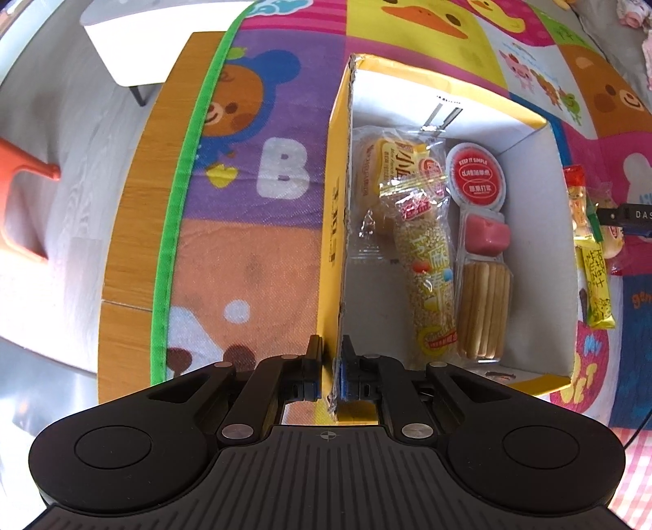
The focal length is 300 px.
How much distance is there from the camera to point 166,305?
0.597 ft

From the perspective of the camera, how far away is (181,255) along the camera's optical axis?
18.7 centimetres

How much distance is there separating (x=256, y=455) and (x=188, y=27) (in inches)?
25.84

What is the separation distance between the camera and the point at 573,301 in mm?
140

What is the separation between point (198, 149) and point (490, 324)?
238mm

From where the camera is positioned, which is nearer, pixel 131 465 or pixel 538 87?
pixel 131 465

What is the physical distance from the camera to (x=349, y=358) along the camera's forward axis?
10.6cm

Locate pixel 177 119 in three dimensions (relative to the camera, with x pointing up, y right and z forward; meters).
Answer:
(0.118, -0.116, 0.198)

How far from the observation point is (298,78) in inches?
8.41

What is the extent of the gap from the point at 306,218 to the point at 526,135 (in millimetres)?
174

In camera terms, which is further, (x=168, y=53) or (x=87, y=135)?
(x=87, y=135)

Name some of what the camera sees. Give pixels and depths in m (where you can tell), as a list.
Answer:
- small bread pack (372, 175): 0.175 m
- sesame stick pack (427, 261): 0.175 m
- yellow bar (596, 285)
- yellow cardboard box (525, 171): 0.178 m
- red-topped pack (576, 200): 0.198 m

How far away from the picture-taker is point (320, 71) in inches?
8.56

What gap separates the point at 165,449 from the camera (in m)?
0.05

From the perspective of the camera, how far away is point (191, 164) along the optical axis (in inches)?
7.66

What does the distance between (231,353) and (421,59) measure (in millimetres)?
304

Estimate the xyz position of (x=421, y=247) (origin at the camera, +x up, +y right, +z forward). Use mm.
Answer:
(13, 57, 175)

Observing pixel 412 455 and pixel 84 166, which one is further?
pixel 84 166
